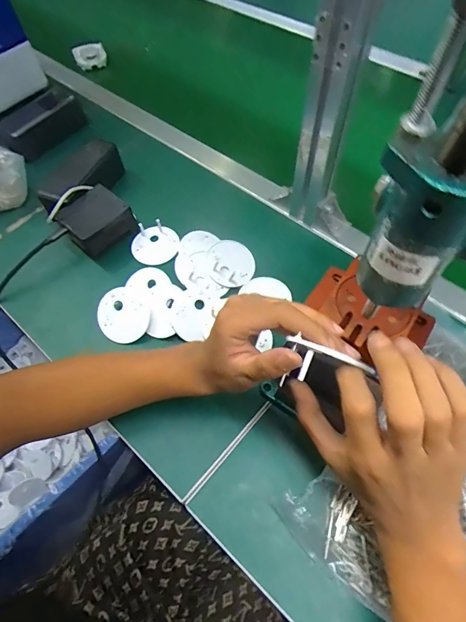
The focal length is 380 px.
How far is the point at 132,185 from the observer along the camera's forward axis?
57.0 cm

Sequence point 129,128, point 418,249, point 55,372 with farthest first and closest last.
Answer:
1. point 129,128
2. point 55,372
3. point 418,249

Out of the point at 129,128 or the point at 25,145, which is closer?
the point at 25,145

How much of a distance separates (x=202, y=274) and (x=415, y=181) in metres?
0.305

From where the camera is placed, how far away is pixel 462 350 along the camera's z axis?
15.26 inches

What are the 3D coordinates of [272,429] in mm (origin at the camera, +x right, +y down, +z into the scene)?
(39, 120, 378)

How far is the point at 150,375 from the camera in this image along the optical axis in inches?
13.49

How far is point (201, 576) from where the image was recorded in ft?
1.414

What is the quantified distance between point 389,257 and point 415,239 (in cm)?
2.0

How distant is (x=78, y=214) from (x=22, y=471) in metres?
0.530

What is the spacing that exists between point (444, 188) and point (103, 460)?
1.787 feet

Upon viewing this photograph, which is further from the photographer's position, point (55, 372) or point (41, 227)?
point (41, 227)

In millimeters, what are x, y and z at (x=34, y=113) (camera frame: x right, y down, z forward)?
(-288, -287, 548)

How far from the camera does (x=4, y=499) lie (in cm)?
68.9

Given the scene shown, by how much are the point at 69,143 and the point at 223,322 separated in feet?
1.525

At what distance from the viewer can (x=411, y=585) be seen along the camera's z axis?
247mm

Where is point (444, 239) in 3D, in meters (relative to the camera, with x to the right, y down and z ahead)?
(0.106, -0.036, 0.189)

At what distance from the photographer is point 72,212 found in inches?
18.44

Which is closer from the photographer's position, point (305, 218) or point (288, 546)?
point (288, 546)

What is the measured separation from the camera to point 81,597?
1.300ft

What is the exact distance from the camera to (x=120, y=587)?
1.294 ft

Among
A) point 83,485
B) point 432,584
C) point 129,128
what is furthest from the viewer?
point 129,128

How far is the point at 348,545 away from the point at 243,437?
0.415 ft
